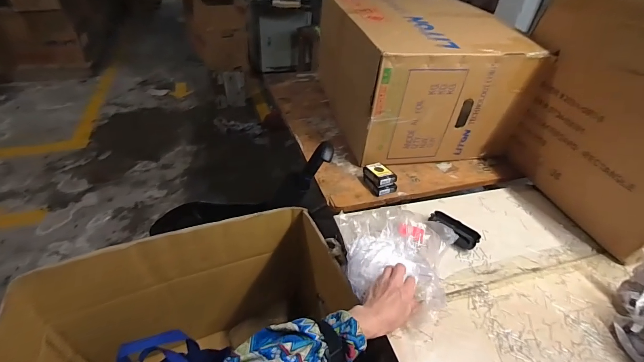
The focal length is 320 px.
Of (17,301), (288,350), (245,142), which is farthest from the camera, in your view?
(245,142)

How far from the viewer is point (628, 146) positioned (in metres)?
0.65

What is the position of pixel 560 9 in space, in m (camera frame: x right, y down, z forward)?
(0.559, -0.401, 0.744)

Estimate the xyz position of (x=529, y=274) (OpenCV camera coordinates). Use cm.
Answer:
(42.5, 19.1, 65.0)

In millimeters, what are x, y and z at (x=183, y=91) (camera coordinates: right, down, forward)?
(-1084, -704, 2486)

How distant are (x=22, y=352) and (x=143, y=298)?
0.21 meters

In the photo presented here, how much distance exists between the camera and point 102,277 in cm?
63.7

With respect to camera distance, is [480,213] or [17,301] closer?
[17,301]

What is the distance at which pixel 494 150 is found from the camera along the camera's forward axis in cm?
94.1

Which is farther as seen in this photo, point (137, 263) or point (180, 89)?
point (180, 89)

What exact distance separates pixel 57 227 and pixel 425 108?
160.4 centimetres

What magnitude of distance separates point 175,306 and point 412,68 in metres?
0.82

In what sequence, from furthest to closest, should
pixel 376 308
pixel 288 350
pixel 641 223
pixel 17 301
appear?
pixel 641 223, pixel 17 301, pixel 376 308, pixel 288 350

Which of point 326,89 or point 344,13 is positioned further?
point 326,89

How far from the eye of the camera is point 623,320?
56.6 cm

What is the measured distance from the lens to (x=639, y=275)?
1.909 ft

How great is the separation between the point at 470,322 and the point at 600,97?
559mm

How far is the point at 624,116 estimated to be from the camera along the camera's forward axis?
64.3cm

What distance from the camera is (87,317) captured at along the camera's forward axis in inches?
26.72

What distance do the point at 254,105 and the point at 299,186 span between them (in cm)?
187.3

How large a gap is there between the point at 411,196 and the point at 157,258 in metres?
0.61

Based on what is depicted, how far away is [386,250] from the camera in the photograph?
1.964ft

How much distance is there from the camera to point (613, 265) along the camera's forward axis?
0.68m
